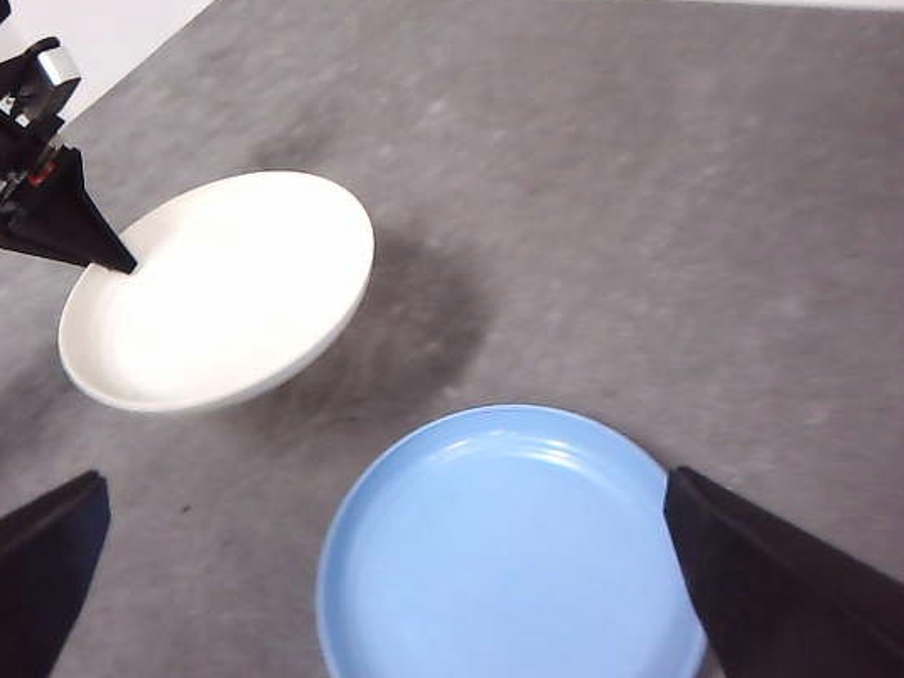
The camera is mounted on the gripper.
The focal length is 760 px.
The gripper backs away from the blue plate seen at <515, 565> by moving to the left.
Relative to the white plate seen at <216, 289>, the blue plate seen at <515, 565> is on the right in the image.
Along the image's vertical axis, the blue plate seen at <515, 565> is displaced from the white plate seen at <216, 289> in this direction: down.
